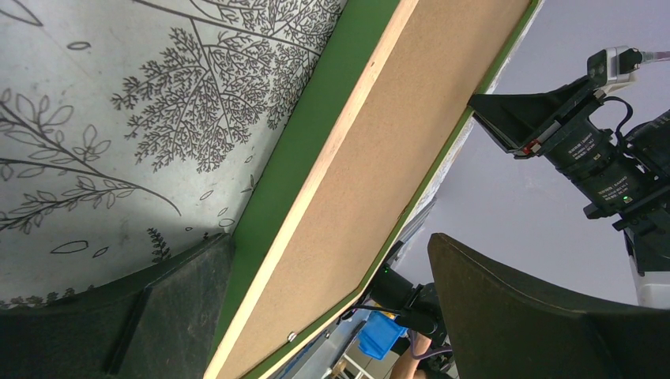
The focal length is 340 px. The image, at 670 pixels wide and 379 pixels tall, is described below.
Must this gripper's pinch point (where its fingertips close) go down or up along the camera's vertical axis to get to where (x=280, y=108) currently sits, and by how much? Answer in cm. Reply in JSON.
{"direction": "up", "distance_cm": 5.2}

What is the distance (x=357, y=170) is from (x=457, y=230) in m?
0.676

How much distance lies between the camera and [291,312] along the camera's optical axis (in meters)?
0.258

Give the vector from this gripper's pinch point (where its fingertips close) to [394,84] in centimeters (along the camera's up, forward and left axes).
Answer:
(7.9, 4.0, -3.4)

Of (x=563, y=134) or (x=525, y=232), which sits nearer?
(x=563, y=134)

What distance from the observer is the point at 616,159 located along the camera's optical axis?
36.5cm

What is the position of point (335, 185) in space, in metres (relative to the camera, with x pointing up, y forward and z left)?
(0.005, 0.195, 0.001)

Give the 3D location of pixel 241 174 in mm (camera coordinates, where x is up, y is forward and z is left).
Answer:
(8, 134, 38)

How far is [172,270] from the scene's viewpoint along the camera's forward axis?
0.095 meters

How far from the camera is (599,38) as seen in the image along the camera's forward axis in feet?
1.872

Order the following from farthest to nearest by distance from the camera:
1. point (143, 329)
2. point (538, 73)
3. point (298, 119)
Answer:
point (538, 73)
point (298, 119)
point (143, 329)

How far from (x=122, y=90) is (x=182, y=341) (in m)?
0.070

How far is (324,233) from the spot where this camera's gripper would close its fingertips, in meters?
0.075

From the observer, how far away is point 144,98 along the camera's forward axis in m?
0.085

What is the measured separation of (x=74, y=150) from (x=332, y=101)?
0.086m

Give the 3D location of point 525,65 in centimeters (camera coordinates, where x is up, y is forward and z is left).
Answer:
(24.2, 63.5, -35.5)

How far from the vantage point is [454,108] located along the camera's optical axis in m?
0.356

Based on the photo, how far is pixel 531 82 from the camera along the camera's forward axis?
0.640 m

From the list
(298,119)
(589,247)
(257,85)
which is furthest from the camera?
(589,247)

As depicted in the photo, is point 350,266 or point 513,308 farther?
point 350,266

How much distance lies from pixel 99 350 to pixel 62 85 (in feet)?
0.175

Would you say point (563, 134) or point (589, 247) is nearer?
point (563, 134)

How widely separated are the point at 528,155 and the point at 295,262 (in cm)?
31.6

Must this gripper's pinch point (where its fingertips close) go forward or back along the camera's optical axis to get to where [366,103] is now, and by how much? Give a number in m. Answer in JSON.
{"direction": "forward", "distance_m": 0.021}

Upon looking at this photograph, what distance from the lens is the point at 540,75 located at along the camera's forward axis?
2.062ft

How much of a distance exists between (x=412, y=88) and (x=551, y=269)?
0.706 meters

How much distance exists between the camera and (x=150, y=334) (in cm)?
8.1
